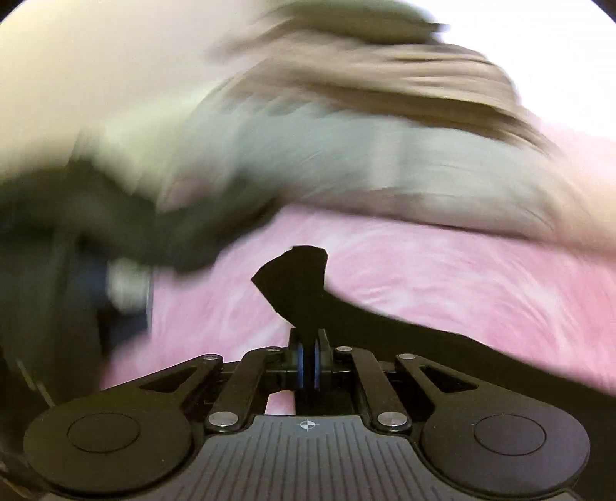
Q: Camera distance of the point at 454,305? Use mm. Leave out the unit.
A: 304
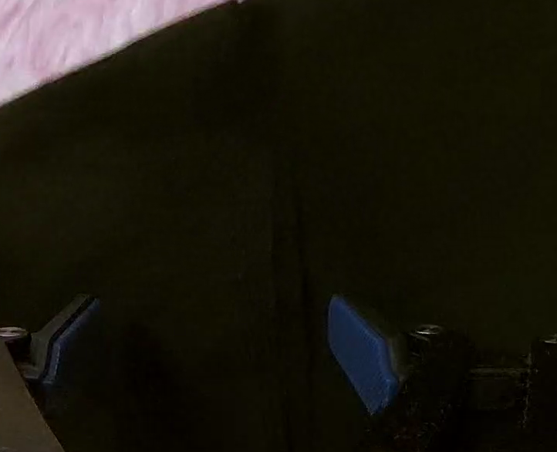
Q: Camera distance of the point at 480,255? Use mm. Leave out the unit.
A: 131
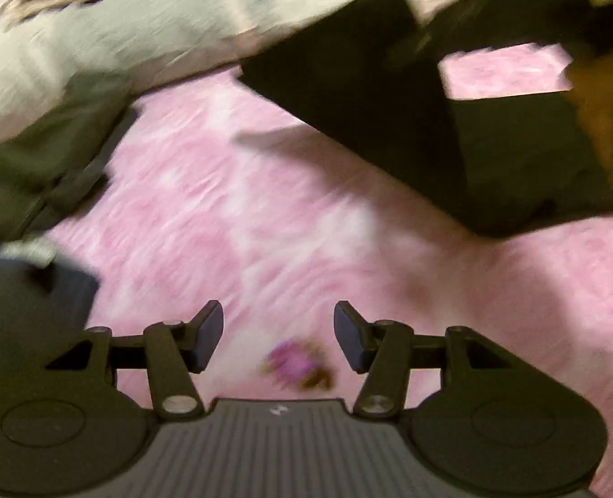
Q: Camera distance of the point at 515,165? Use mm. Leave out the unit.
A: 323
